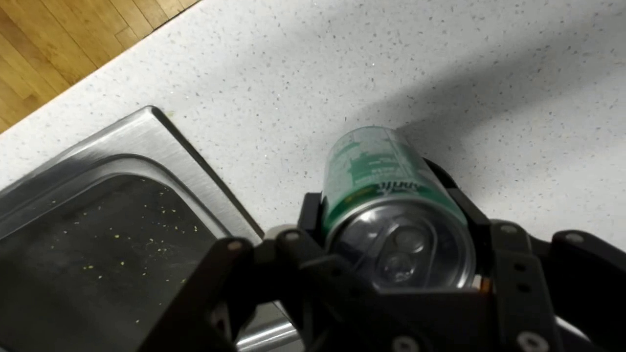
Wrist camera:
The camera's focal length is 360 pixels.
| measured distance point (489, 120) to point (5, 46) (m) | 1.43 |
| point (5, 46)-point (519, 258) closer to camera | point (519, 258) |
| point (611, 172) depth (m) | 0.34 |
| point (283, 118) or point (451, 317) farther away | point (283, 118) |
